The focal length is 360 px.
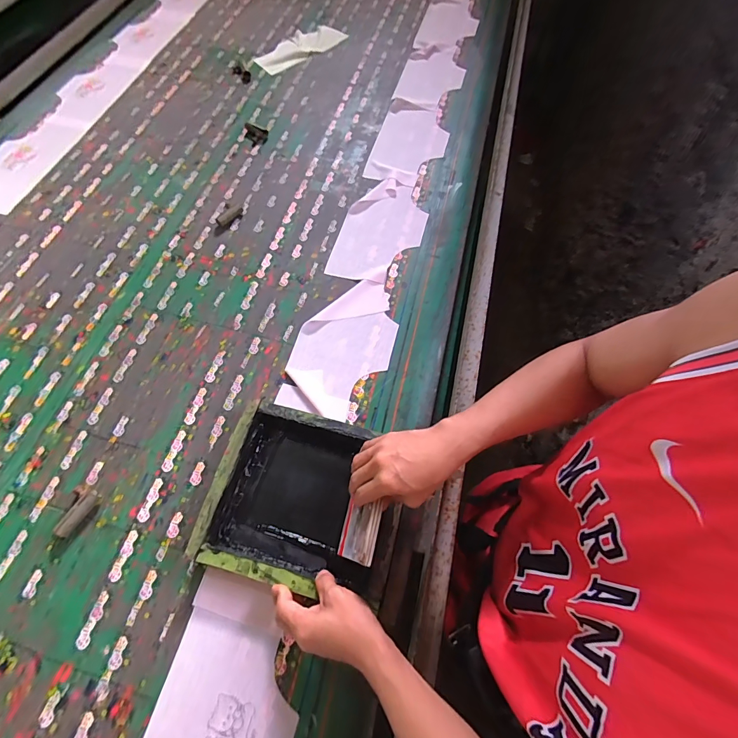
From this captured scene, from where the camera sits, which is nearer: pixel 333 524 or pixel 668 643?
pixel 668 643

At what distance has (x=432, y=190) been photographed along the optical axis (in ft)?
2.669

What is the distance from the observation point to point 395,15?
3.787 ft

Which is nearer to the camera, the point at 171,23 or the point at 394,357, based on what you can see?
the point at 394,357

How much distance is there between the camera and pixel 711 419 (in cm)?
22.5

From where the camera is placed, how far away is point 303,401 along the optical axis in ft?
1.960

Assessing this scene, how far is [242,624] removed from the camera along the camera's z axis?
0.474 meters

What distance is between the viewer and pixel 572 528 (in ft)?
1.130

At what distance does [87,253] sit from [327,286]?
50.0cm

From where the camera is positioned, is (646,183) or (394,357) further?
(646,183)

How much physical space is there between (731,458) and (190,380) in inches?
26.00

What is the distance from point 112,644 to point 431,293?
0.709 metres

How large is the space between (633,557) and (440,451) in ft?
0.653

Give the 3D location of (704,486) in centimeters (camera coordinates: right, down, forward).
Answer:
(19.8, 7.0, 21.5)

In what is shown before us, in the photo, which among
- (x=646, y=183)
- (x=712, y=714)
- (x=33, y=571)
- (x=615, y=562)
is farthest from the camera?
(x=646, y=183)

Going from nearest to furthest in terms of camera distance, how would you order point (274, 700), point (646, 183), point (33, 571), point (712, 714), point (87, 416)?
point (712, 714)
point (274, 700)
point (33, 571)
point (87, 416)
point (646, 183)

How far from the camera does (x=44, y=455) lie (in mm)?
569

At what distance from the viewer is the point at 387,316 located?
67.2 centimetres

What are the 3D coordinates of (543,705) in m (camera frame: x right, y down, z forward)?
(0.140, 0.270, 0.292)

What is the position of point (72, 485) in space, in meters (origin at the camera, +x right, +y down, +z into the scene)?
(-0.450, 0.177, 0.553)

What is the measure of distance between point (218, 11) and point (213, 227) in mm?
963

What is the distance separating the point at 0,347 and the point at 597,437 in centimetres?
93.0

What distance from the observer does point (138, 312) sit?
684 millimetres
